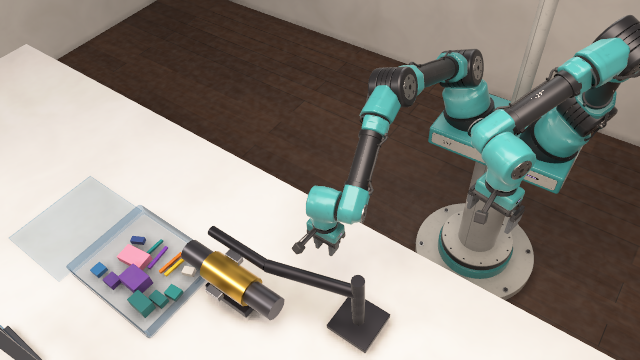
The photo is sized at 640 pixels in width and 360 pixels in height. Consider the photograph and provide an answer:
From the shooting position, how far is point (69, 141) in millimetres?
2018

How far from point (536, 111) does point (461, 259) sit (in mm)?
1280

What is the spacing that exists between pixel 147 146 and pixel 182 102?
141.3 centimetres

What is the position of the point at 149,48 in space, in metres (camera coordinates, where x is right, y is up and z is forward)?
(-1.277, 0.985, 3.759)

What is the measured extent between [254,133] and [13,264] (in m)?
1.648

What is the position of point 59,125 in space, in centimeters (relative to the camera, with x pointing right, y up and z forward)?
(-108.4, 22.7, 208.8)

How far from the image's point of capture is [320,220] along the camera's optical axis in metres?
1.274

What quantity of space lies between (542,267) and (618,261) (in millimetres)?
352

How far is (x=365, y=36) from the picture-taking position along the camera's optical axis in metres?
3.497

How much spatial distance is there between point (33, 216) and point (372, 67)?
2.330 metres

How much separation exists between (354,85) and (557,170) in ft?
6.086

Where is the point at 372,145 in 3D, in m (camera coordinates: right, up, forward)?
(0.134, 0.088, 1.281)

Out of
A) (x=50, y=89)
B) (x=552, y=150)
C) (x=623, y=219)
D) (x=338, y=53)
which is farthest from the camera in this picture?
(x=338, y=53)

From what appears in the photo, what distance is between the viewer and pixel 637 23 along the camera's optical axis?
3.564 ft

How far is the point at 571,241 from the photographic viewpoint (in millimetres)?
2418

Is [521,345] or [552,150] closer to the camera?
[521,345]

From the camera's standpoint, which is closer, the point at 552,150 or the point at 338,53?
the point at 552,150

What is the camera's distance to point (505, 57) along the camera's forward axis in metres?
2.941

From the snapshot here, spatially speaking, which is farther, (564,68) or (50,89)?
(50,89)

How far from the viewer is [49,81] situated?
2.299m

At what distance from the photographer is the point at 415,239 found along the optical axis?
248.3 centimetres

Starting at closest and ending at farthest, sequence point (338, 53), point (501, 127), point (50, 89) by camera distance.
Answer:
point (501, 127), point (50, 89), point (338, 53)

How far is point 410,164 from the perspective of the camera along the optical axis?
2.815 m
